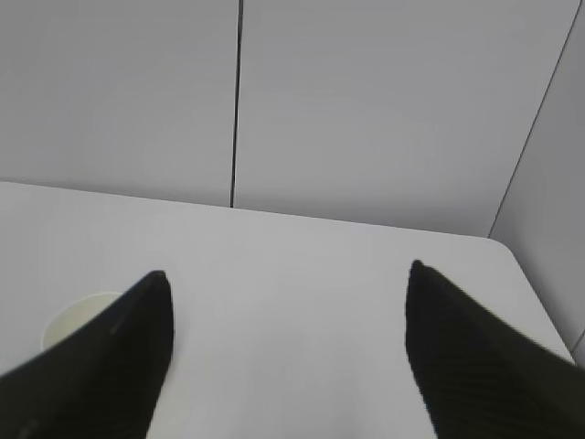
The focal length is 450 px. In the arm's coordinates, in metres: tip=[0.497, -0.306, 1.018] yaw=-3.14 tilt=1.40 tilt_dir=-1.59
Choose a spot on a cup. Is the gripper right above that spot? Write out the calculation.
Cup: at (77, 315)
Where the gripper would land: below the image
Error right in the image ≈ -0.130 m
Error up in the image ≈ 0.138 m
Image right, in the arm's axes = (cos(yaw), sin(yaw)) = (cos(-3.14), sin(-3.14)) = (-1.000, -0.002)
Image up, in the arm's axes = (-sin(yaw), cos(yaw)) = (0.002, -1.000)
Move = error right × image right + error up × image up = -0.130 × (-1.000, -0.002) + 0.138 × (0.002, -1.000) = (0.130, -0.138) m
Goal = tip + move = (0.497, -0.306) + (0.130, -0.138) = (0.627, -0.444) m
Distance to move = √(0.130² + (-0.138)²) = 0.190 m
Lined up (within 0.02 m)? 0.190 ≥ 0.02, so no
